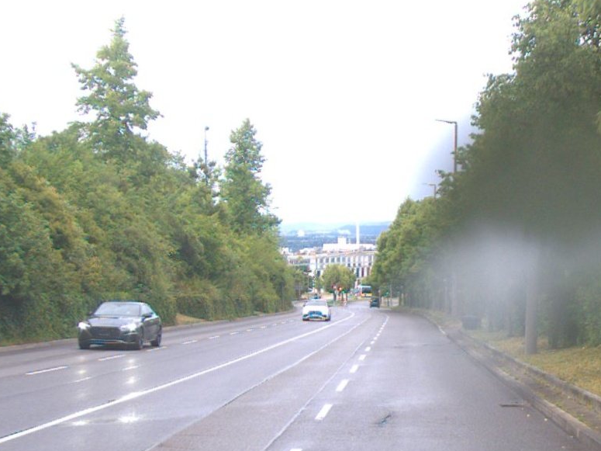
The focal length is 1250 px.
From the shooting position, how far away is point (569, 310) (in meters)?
31.6

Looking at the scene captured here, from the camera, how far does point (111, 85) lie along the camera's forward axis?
228 feet

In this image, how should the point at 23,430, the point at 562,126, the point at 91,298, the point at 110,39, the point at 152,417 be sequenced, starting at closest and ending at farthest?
the point at 23,430
the point at 152,417
the point at 562,126
the point at 91,298
the point at 110,39

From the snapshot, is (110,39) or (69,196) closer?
(69,196)

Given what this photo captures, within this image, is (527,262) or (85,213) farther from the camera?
(85,213)

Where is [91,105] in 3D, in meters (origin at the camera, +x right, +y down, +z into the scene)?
(-11.24, -6.11, 70.09)

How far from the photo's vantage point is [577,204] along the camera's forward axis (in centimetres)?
1945

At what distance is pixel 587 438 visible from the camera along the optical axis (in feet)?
46.3

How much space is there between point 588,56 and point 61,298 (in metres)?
27.1

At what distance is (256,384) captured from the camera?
23275mm

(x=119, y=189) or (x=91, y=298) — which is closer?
(x=91, y=298)

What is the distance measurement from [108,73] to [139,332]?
109 ft

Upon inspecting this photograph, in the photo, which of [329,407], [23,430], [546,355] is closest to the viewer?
[23,430]

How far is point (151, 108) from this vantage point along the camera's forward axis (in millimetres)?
69077

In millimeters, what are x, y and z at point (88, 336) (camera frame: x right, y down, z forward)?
(-6433, 3252, 38880)

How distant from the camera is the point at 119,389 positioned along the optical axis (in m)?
21.5

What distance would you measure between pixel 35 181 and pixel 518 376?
25525 millimetres

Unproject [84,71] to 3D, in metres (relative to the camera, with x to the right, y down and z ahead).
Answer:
(-11.51, -7.83, 69.50)

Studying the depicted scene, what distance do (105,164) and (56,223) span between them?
19.3m

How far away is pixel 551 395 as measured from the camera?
62.5ft

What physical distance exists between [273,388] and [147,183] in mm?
48078

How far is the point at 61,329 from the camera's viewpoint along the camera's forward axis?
4213 cm

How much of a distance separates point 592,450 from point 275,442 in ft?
11.7
